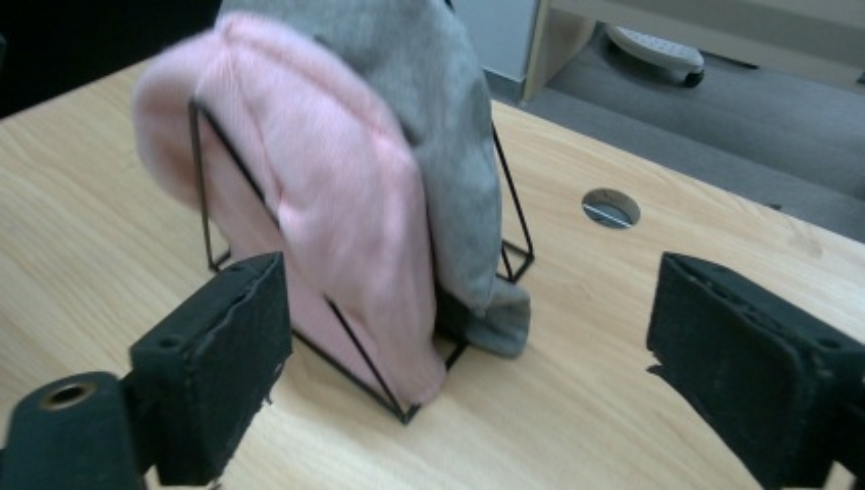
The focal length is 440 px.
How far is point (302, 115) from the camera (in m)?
0.17
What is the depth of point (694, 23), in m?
1.12
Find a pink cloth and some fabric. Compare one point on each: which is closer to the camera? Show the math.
Pink cloth: pixel (311, 127), depth ~ 16.9 cm
Fabric: pixel (400, 39), depth ~ 20.1 cm
Depths: 16.9 < 20.1
Closer to the camera: pink cloth
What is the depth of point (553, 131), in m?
0.46
